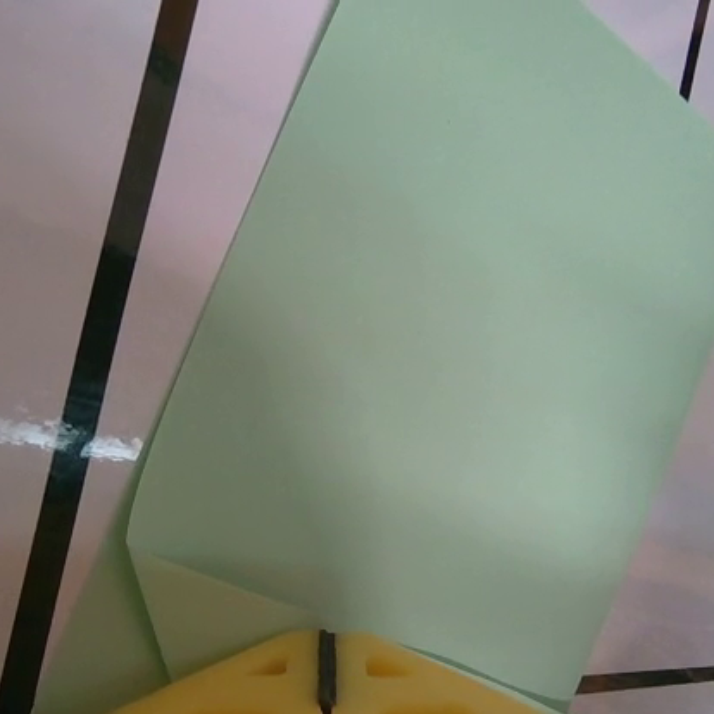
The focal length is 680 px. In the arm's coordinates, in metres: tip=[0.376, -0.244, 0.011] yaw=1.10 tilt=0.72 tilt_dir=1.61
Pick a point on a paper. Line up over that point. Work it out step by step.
Paper: at (414, 440)
Going straight down, the gripper lands at: (315, 658)
Gap right in the image: about 0.019 m
Gap up in the image: about 0.030 m
Image right, in the arm's axes = (cos(yaw), sin(yaw)) = (cos(1.10), sin(1.10)) = (0.454, 0.891)
Image up, in the arm's axes = (-sin(yaw), cos(yaw)) = (-0.891, 0.454)
Move = gap right * image right + gap up * image up = 0.019 * (0.454, 0.891) + 0.030 * (-0.891, 0.454) = (-0.018, 0.031) m
Target = tip + move = (0.376, -0.244) + (-0.018, 0.031) = (0.358, -0.213) m
Distance to move = sqrt((-0.018)^2 + 0.031^2) = 0.036 m
Lined up already (within 0.02 m)? 0.036 >= 0.02, so no
